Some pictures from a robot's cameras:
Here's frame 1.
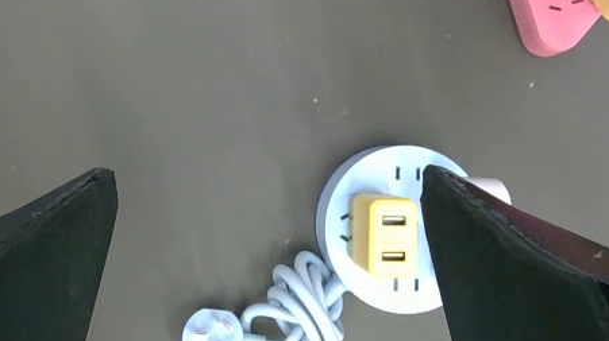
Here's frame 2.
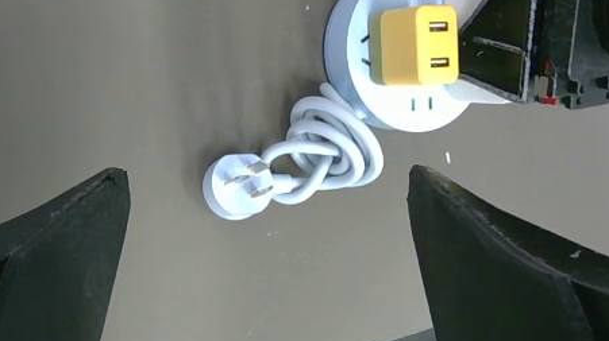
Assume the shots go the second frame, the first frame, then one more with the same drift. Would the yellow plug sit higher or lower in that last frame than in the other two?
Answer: Lower
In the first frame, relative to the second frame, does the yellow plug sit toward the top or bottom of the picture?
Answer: Bottom
